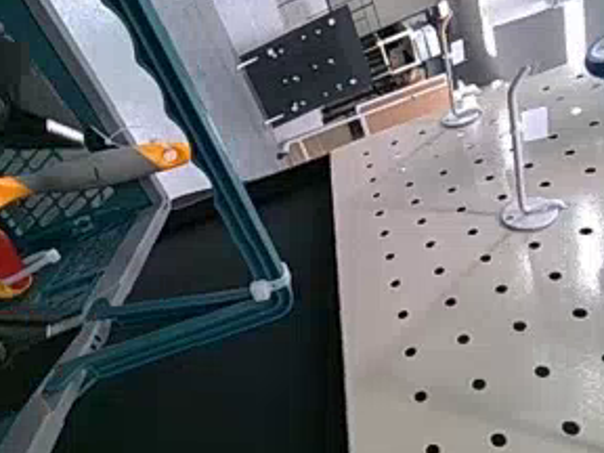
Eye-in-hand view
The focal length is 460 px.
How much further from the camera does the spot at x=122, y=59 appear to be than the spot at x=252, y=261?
Approximately 7.3 feet
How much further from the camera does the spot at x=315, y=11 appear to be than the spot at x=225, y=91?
Approximately 2.3 feet
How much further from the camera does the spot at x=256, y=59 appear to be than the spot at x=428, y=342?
Approximately 13.3 feet
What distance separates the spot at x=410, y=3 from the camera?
Approximately 16.2 feet
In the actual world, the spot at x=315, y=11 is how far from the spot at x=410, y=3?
Approximately 3.5 feet
